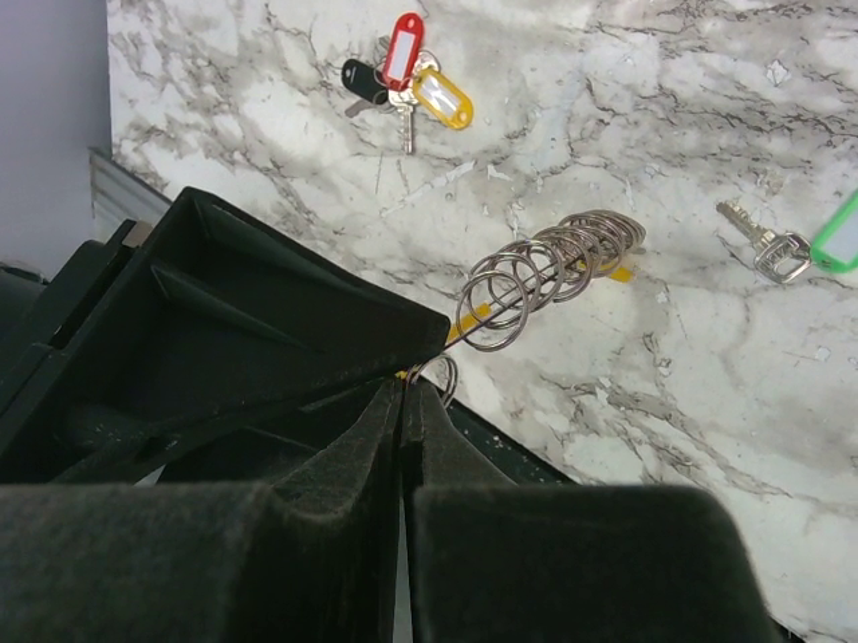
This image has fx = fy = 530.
Width across the yellow tag at pixel x=436, y=93, please. Measure in m.
0.021
Which one is deeper in the image, the green tag at pixel x=835, y=244 or the yellow tag at pixel x=436, y=93?
yellow tag
Estimate the physical length of the yellow tag at pixel x=436, y=93 from the picture. Measure in m.
0.049
